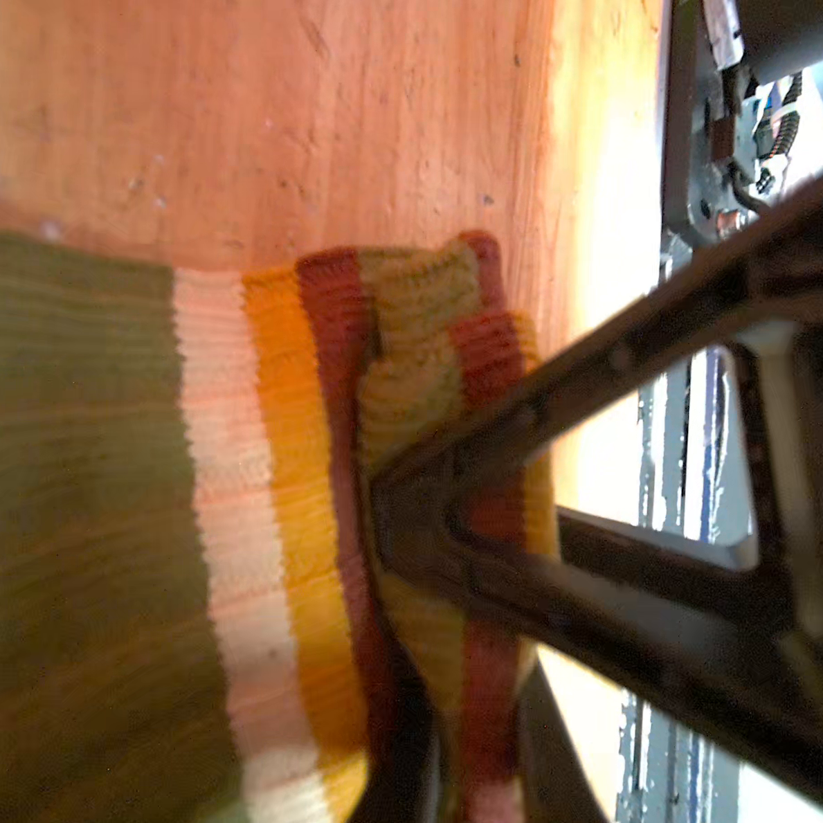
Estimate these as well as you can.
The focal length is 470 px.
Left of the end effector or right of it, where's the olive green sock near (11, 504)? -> left
